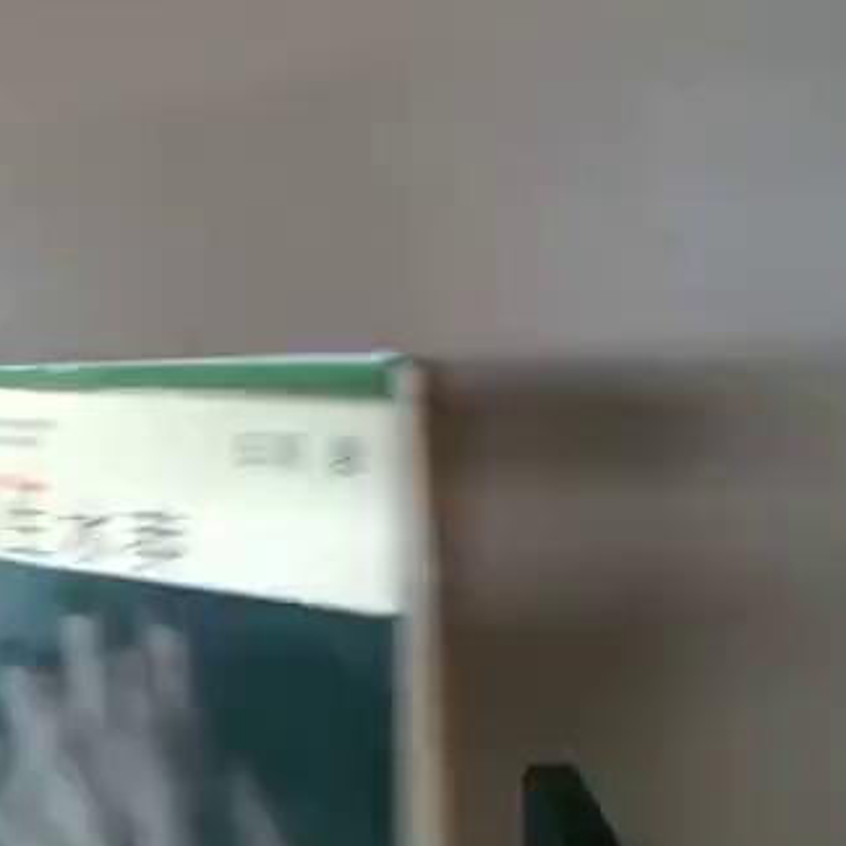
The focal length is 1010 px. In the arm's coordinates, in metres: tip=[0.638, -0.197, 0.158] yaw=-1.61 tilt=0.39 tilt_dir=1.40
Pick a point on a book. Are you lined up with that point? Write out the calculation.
Book: at (163, 565)
Spot straight below the gripper: (404, 623)
Error right in the image ~ -0.067 m
Error up in the image ~ 0.008 m
Image right, in the arm's axes = (cos(yaw), sin(yaw)) = (cos(-1.61), sin(-1.61)) = (-0.039, -0.999)
Image up, in the arm's axes = (-sin(yaw), cos(yaw)) = (0.999, -0.039)
Move = error right * image right + error up * image up = -0.067 * (-0.039, -0.999) + 0.008 * (0.999, -0.039) = (0.011, 0.067) m
New position = tip + move = (0.638, -0.197) + (0.011, 0.067) = (0.649, -0.130) m
Distance to move = sqrt(0.011**2 + 0.067**2) = 0.068 m
Lined up (within 0.02 m)? 0.068 >= 0.02, so no
